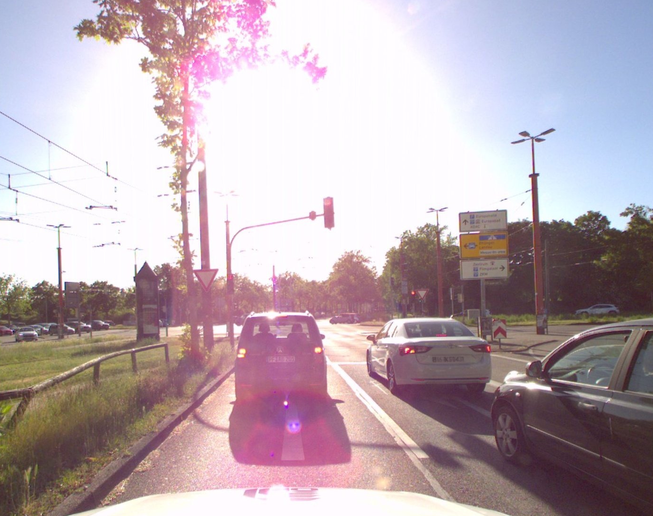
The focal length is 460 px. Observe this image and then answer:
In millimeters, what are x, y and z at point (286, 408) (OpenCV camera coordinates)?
(-689, 2467, 7383)

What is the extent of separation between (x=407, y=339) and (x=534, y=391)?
168 inches

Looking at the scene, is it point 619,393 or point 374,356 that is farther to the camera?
point 374,356

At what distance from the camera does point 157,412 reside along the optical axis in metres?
6.24

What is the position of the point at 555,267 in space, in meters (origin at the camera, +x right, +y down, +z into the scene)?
(29.07, 1.48, 63.50)

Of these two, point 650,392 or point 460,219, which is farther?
point 460,219

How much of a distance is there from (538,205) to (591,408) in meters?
30.2

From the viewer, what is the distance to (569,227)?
240 feet

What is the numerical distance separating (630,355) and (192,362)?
993 cm

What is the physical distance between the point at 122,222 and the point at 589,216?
6964 cm

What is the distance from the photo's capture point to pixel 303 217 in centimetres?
1784

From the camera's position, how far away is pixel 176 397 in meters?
7.37

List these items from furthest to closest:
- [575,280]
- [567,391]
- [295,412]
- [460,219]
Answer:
[575,280]
[460,219]
[295,412]
[567,391]

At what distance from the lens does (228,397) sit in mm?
8290

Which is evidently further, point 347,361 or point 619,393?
point 347,361

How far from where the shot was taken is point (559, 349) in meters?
4.32

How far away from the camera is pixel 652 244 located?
223 feet

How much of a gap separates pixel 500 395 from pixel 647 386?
1712 mm

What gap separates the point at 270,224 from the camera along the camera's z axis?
18.0 m

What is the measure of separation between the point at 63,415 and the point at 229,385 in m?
5.25

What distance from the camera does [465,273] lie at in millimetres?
23275

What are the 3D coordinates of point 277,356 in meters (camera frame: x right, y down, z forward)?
(-0.90, 1.72, 7.98)

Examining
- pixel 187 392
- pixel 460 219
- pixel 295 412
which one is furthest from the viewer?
pixel 460 219
